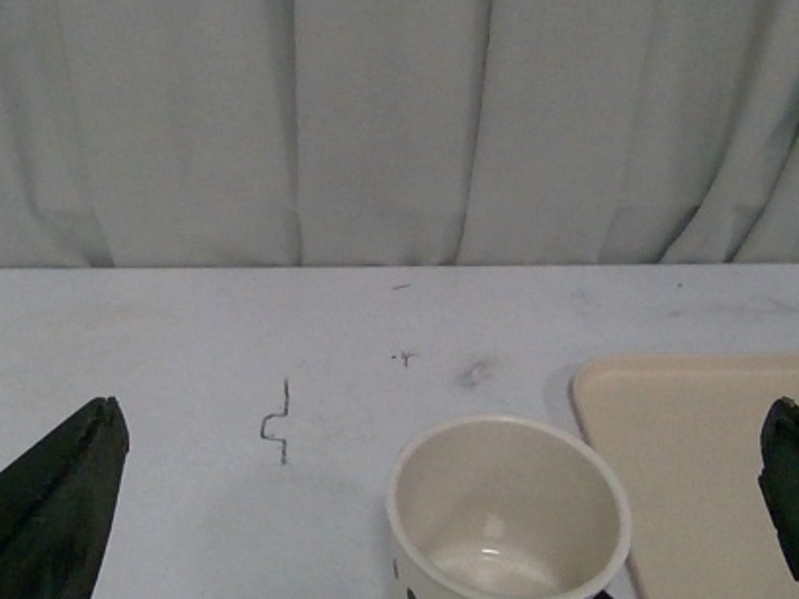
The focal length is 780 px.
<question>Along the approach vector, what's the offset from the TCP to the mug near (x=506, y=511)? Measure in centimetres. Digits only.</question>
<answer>17.5</answer>
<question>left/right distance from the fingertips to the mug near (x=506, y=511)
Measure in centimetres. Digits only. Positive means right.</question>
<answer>6.2</answer>
